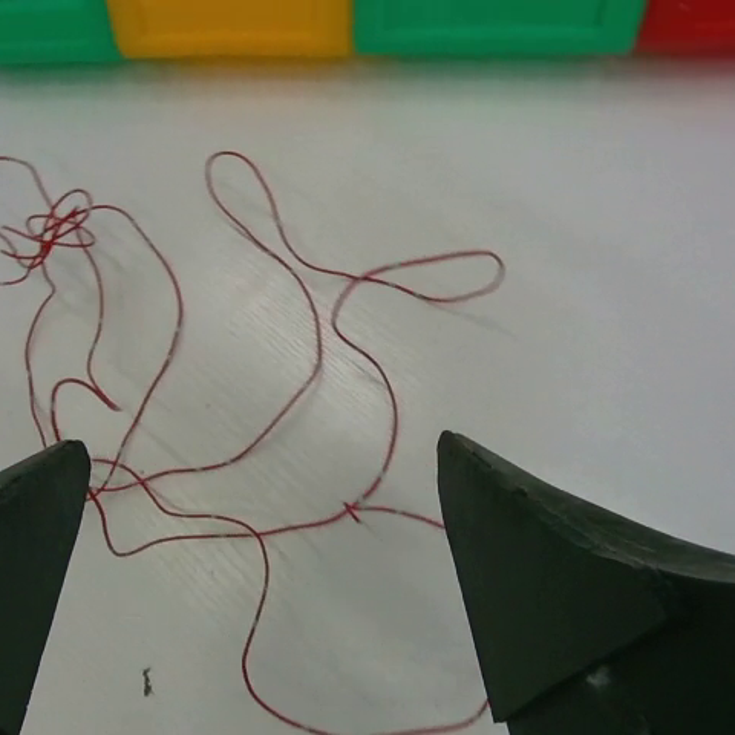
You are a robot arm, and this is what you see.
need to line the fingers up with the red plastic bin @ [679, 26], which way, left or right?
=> Right
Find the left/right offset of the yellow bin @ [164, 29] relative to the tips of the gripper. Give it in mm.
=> Left by 51 millimetres
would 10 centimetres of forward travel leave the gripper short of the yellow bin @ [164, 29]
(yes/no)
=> Yes
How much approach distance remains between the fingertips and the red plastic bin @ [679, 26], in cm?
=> 18.3 centimetres
